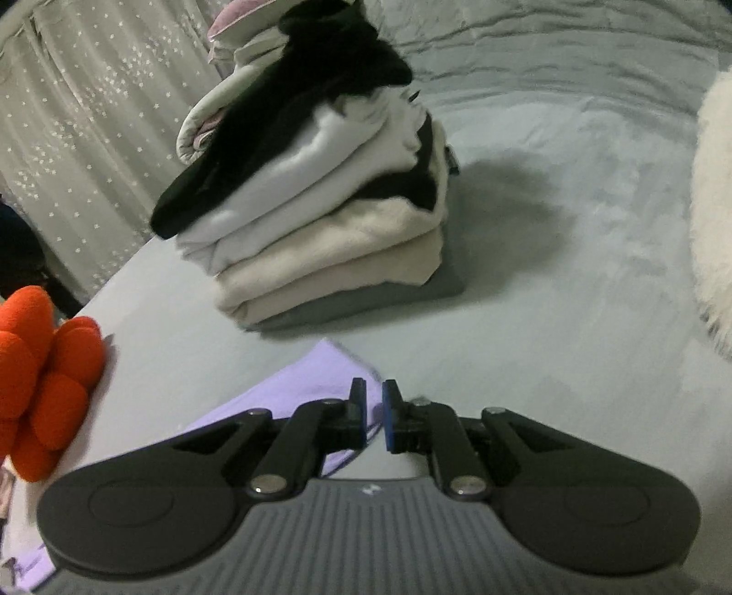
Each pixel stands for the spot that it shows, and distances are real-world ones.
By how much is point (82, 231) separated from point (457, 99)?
2.590m

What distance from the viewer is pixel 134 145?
1.667 meters

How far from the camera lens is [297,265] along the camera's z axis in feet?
0.607

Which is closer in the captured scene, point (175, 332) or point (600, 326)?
point (600, 326)

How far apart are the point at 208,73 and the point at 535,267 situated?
2.355 meters

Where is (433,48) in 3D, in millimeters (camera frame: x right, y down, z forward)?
(126, -497, 520)

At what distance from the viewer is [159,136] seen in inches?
67.82

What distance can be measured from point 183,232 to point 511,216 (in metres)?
0.222

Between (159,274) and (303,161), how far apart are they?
65.5cm

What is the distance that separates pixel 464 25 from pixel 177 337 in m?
0.645

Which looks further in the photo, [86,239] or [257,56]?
[86,239]

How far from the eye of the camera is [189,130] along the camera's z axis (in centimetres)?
66.9

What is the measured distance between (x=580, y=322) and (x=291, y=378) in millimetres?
180

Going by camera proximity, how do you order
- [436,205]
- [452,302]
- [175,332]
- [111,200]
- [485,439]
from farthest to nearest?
[111,200], [175,332], [452,302], [436,205], [485,439]

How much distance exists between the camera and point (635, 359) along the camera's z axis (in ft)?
0.386

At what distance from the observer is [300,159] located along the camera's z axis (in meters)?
0.143

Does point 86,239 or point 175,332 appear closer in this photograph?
point 175,332

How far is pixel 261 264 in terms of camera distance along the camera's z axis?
19.5cm

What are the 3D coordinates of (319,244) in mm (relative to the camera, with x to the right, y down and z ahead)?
(-26, -30, 173)

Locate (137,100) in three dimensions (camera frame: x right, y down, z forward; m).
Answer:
(-1.500, -1.318, 1.528)

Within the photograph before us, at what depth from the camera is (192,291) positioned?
445 mm

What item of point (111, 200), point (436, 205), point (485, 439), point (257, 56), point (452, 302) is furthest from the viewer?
point (111, 200)

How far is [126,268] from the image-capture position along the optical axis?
105.7 cm
